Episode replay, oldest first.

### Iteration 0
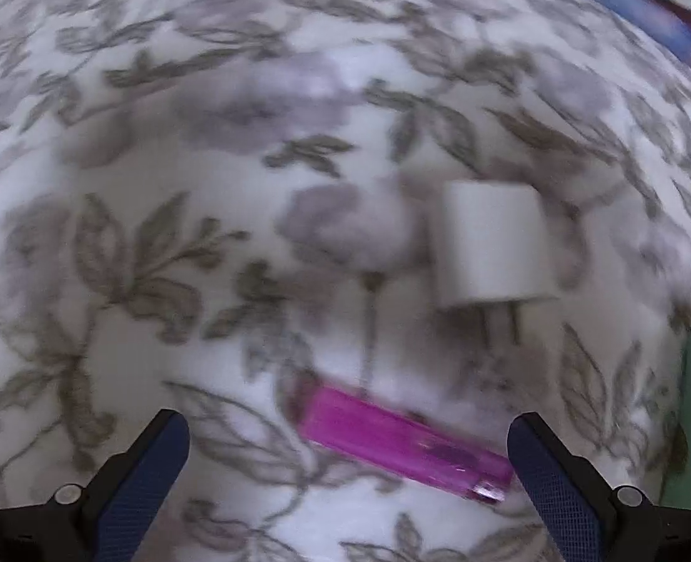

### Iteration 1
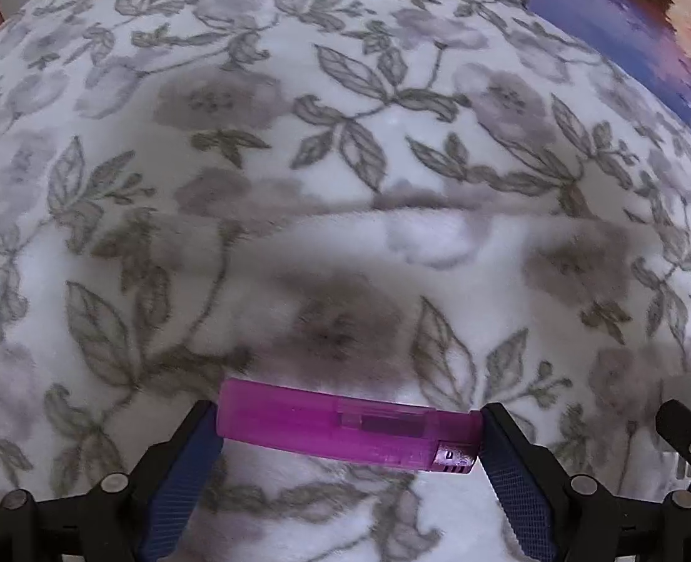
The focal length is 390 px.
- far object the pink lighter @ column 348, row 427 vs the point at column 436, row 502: the point at column 436, row 502
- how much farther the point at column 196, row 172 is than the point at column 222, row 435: 6.4 centimetres
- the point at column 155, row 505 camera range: 6.0 centimetres
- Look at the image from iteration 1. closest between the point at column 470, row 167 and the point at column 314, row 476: the point at column 314, row 476
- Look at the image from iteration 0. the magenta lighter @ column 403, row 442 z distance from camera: 11.6 centimetres
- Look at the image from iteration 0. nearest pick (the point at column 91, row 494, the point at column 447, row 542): the point at column 91, row 494
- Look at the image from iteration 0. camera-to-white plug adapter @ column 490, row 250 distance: 11.5 centimetres
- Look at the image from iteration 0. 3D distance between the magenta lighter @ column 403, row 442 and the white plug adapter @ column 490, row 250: 6.8 centimetres
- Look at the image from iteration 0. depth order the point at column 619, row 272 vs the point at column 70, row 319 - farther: the point at column 619, row 272
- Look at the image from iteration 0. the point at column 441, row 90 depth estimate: 16.3 centimetres
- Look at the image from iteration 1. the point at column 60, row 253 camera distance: 14.4 centimetres
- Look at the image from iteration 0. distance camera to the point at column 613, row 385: 13.7 centimetres
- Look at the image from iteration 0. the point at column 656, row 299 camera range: 14.9 centimetres
